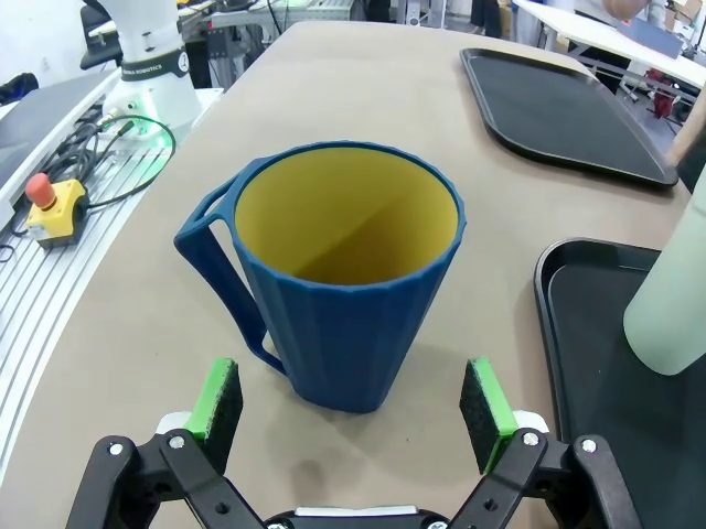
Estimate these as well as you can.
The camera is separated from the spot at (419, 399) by 8 inches.
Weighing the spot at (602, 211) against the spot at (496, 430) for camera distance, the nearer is the spot at (496, 430).
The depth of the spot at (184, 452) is 3 inches.
